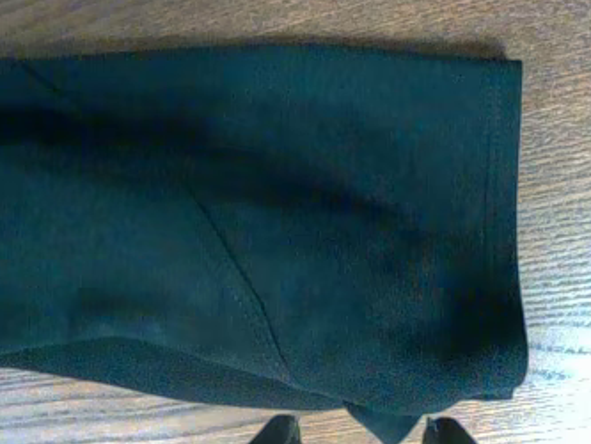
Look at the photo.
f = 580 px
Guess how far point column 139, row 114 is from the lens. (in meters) 0.227 meters
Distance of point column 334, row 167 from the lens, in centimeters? 20.9 centimeters
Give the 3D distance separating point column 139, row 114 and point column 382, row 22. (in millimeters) 97 millimeters
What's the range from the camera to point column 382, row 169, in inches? 8.1 inches
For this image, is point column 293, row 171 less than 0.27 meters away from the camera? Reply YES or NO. YES
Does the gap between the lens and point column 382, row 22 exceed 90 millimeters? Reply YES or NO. YES
